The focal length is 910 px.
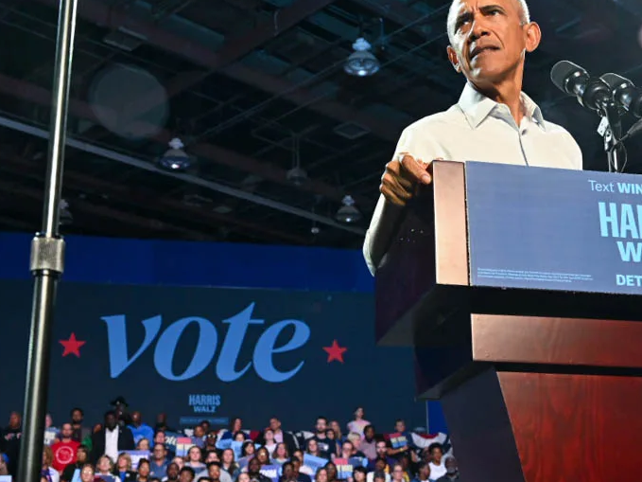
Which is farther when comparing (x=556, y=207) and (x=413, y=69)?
(x=413, y=69)

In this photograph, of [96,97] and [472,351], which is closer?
[472,351]

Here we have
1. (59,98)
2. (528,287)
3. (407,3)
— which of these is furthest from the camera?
(407,3)

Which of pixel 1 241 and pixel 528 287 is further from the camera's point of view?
pixel 1 241

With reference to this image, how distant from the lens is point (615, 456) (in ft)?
4.18

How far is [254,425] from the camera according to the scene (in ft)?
44.9

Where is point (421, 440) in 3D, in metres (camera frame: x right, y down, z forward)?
(1.38, 2.73, 12.22)

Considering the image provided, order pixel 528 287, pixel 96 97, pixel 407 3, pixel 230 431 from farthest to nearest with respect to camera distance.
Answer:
pixel 230 431, pixel 96 97, pixel 407 3, pixel 528 287

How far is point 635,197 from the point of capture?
4.27 feet

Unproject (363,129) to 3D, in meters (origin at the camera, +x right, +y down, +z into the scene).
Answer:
(0.56, -1.44, 11.82)

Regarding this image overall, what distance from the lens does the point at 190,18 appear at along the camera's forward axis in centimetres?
998

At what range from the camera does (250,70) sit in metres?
10.4

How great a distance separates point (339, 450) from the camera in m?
11.5

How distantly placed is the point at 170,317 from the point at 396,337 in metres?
12.4

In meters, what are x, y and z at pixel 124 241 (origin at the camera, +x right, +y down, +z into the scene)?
(-3.05, 0.03, 14.32)

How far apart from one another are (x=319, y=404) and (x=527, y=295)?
1277cm

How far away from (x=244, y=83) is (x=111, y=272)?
14.6ft

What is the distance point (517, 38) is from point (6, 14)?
912 cm

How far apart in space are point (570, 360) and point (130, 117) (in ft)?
35.0

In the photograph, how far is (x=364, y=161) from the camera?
42.8 ft

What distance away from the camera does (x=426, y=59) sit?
10282 millimetres

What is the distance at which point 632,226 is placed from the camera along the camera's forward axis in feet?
4.18

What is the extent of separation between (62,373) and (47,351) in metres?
12.4
